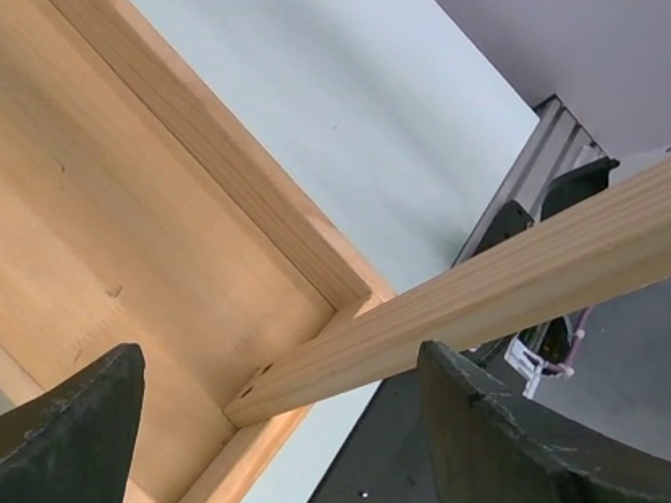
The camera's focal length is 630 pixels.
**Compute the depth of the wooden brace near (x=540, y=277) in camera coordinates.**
That's 21.3cm.

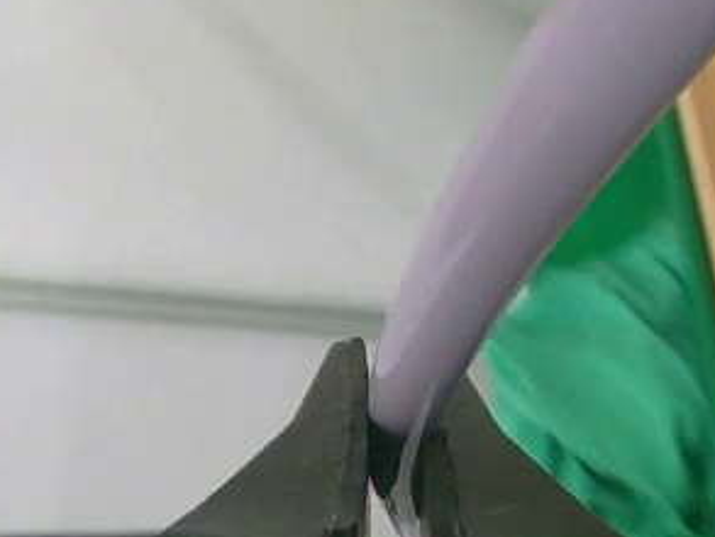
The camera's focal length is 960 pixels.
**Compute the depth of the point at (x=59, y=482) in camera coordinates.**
That's 95.6cm.

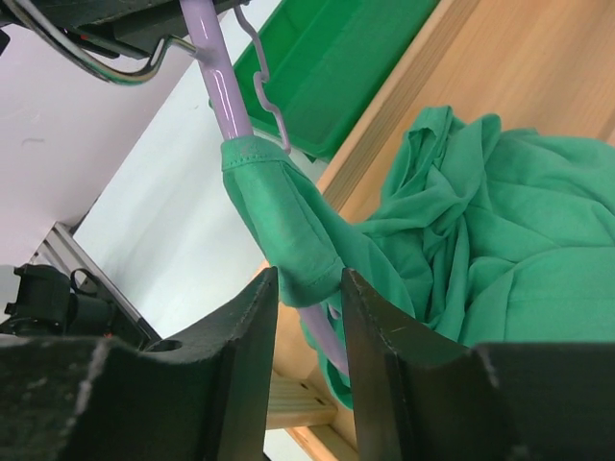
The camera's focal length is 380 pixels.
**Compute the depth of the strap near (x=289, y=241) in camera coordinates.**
That's 14.7cm.

